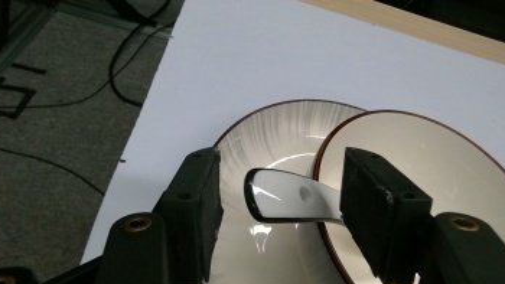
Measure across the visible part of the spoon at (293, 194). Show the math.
Physical size ≈ 1.7 cm
Edge pixels: (292, 221), (294, 173)
Size in the image = sqrt((294 - 292)^2 + (221 - 173)^2) = 48 px
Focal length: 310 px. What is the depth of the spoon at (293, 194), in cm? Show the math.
Depth = focal length * physical size / size in the image = 310 * 1.7 / 48 = 11.0 cm
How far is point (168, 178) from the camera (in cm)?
19.1
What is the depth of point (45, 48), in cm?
103.4
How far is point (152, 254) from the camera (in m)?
0.063
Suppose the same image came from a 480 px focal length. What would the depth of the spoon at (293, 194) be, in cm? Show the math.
Depth = focal length * physical size / size in the image = 480 * 1.7 / 48 = 17.0 cm
